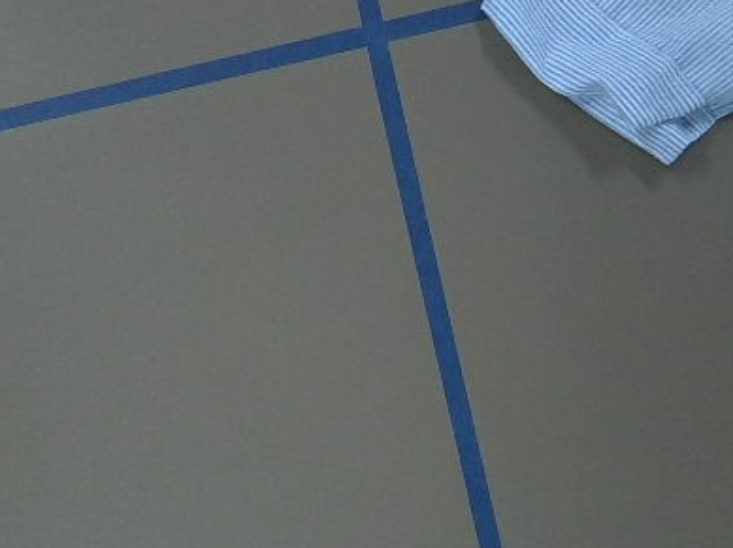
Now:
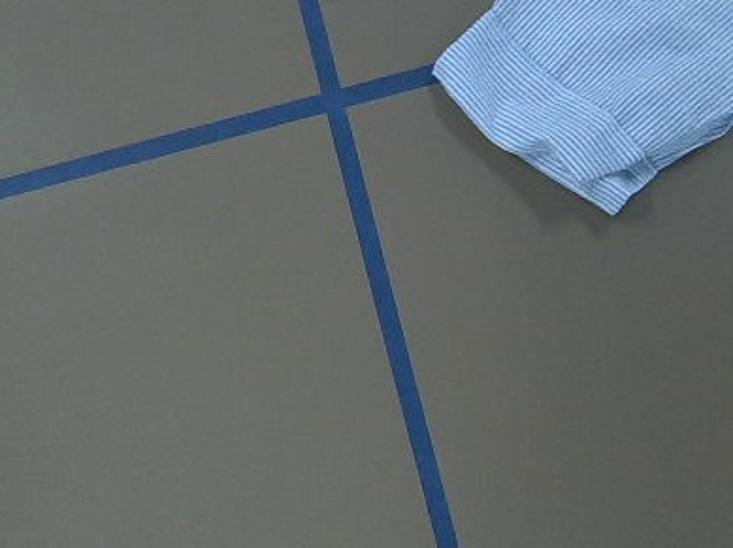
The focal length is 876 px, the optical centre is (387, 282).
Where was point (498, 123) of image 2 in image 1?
[550, 63]
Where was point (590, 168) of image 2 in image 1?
[647, 113]
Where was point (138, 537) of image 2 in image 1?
[156, 486]
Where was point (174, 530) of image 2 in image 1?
[194, 480]
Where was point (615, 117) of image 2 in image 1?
[675, 61]
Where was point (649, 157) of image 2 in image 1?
[708, 104]
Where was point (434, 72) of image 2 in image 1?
[483, 7]
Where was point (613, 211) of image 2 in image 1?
[668, 161]
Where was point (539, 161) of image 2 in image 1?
[592, 104]
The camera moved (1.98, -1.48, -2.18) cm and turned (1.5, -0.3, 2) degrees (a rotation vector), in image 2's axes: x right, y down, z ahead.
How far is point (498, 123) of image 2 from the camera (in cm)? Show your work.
Same point in image 1: (550, 63)
Lens distortion: small
Without the rotation = (550, 63) rotated by (-1.5, 0.3, -2) degrees = (546, 81)
Shift in x = 546 - 498 = 48 px
Pixels from centre = 546 - 387 = 159 px
Depth = (focal length × move right - pixels from centre × move ahead) / shift = (876 × 1.98 - 159 × (-2.18)) / 48 = (1734.48 - (-346.62)) / 48 = 2081.1 / 48 = 43.4 cm
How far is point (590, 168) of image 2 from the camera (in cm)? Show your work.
Same point in image 1: (647, 113)
Lens distortion: small
Without the rotation = (647, 113) rotated by (-1.5, 0.3, -2) degrees = (645, 127)
Shift in x = 645 - 590 = 55 px
Pixels from centre = 645 - 387 = 258 px
Depth = (focal length × move right - pixels from centre × move ahead) / shift = (876 × 1.98 - 258 × (-2.18)) / 55 = (1734.48 - (-562.44)) / 55 = 2296.92 / 55 = 41.8 cm
